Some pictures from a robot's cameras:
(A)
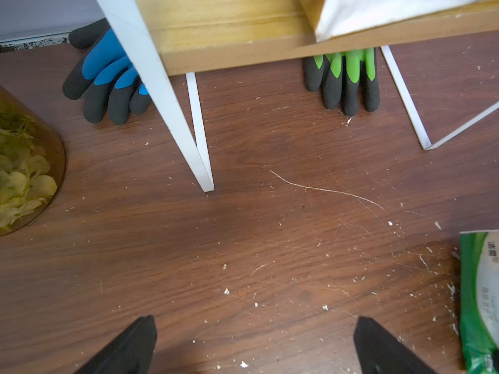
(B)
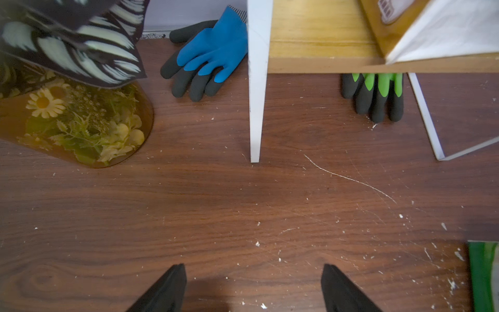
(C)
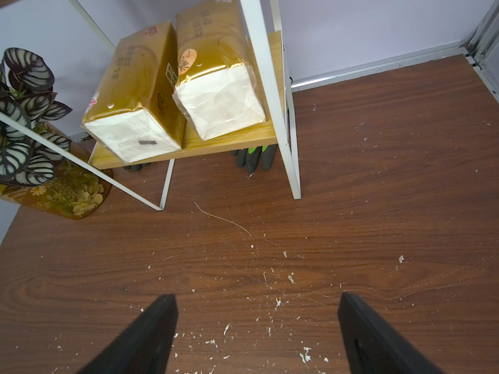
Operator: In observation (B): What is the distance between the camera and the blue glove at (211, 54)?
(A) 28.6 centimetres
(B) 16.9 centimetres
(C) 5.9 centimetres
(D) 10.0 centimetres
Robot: A
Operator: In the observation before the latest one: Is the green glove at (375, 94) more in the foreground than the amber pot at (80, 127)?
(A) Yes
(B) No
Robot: B
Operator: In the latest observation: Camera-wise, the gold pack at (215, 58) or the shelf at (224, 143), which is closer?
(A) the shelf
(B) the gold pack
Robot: B
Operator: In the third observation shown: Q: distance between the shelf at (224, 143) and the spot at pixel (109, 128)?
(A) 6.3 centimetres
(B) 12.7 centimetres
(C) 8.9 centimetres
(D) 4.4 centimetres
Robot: B
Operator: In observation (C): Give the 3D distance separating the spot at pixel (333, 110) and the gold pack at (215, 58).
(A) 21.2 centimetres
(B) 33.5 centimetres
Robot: B
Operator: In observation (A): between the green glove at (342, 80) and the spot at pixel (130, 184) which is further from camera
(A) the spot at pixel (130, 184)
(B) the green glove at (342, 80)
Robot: B
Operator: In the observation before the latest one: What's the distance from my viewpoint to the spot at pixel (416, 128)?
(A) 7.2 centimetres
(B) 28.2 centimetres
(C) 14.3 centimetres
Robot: B
